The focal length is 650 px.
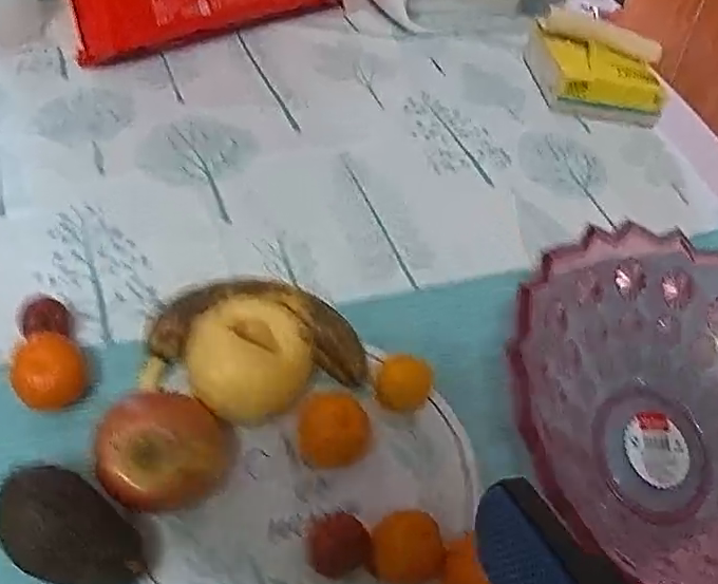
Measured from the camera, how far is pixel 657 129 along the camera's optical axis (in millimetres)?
647

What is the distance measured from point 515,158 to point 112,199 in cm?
34.3

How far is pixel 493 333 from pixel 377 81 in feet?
0.947

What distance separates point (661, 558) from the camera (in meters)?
0.330

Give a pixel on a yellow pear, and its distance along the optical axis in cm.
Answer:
(246, 363), 32.2 cm

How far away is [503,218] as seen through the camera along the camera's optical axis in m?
0.507

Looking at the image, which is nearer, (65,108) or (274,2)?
(65,108)

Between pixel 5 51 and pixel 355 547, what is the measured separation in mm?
580

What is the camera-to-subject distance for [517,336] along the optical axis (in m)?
0.346

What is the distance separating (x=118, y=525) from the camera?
0.273m

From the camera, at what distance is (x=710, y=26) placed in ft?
5.993

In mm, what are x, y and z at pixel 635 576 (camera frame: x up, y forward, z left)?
(-141, 292, -151)

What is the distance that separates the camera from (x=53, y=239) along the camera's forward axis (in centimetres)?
41.7

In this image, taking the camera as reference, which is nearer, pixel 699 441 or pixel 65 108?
pixel 699 441

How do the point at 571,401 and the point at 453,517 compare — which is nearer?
the point at 453,517

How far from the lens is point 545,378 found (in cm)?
37.0

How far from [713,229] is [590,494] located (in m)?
0.339

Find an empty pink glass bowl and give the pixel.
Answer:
[672, 430]

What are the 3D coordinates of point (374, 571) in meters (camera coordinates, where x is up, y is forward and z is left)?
(-0.144, 0.317, -0.013)

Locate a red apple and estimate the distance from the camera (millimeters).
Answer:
[162,451], 288 millimeters

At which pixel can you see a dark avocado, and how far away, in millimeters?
(67,527), 254 millimeters
